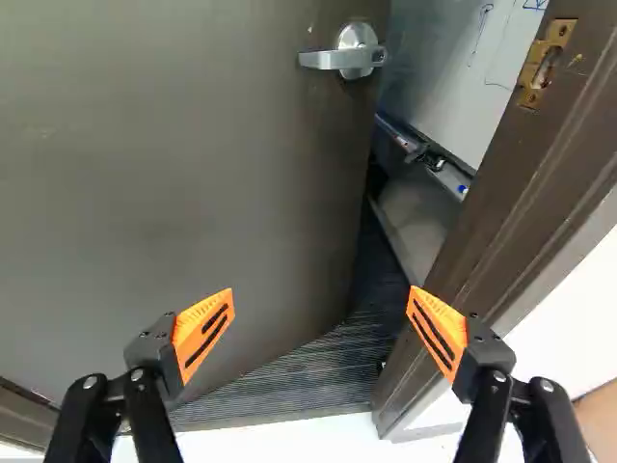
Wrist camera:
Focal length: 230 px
measured depth of the surface at <141, 40>:
28.1 cm
the surface at <51, 222> distance from the surface at <129, 50>:
27.3 cm
the surface at <313, 59> observed depth:
35.7 cm
the surface at <72, 278> depth:
39.7 cm
the surface at <446, 436>/the surface at <51, 222> farther from lens:
the surface at <446, 436>
excess range of the surface at <295, 285> relative to the surface at <129, 50>:
46.7 cm
